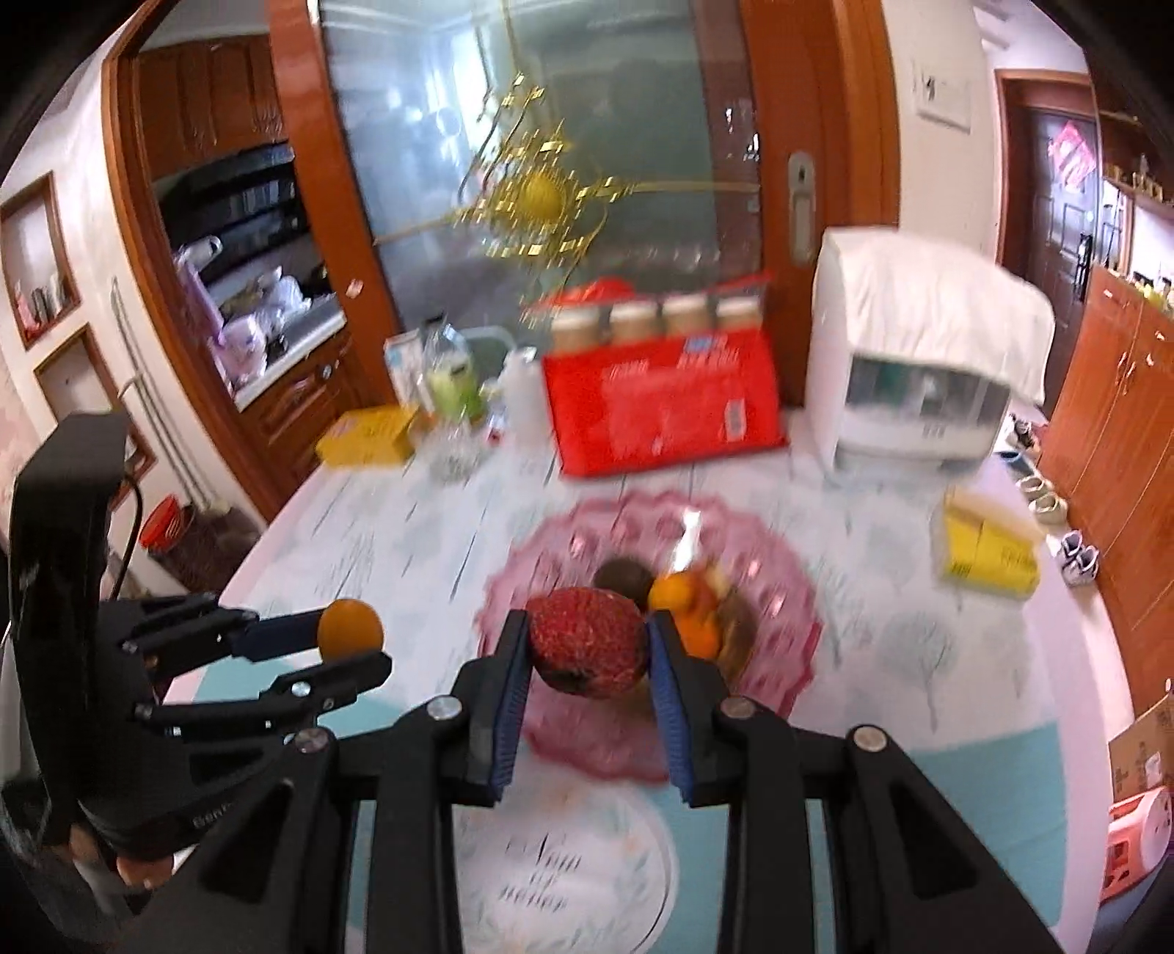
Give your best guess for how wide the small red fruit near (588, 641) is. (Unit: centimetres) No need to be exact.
3cm
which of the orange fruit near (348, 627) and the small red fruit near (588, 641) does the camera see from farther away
the orange fruit
